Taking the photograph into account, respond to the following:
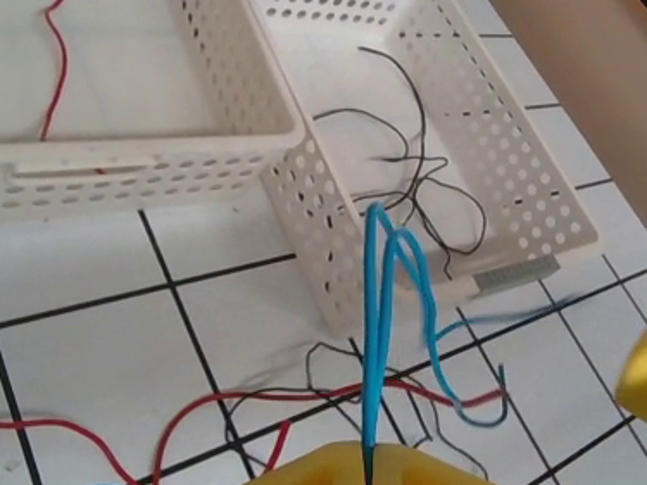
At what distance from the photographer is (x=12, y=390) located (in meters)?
0.340

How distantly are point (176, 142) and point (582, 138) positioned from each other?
50.0 cm

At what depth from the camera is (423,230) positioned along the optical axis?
0.523m

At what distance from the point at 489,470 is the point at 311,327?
14.8cm

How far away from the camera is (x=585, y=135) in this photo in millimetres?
772

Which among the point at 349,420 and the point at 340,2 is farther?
the point at 340,2

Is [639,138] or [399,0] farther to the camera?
[639,138]

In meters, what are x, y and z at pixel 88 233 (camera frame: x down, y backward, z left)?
(-0.005, -0.402, 0.136)

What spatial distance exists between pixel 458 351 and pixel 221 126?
0.748 ft

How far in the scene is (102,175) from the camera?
0.369 meters

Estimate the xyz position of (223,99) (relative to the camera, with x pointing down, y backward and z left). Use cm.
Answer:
(-9.9, -47.4, 6.9)

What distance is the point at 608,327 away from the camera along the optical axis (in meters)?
0.568

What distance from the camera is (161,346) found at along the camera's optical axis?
1.263 ft

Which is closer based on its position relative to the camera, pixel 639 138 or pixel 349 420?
pixel 349 420

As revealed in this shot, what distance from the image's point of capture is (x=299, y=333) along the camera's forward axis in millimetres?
429

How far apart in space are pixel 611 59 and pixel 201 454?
0.619 metres

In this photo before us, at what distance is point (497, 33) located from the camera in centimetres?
74.7

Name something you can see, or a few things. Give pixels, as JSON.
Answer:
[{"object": "blue cable", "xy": [385, 306]}]
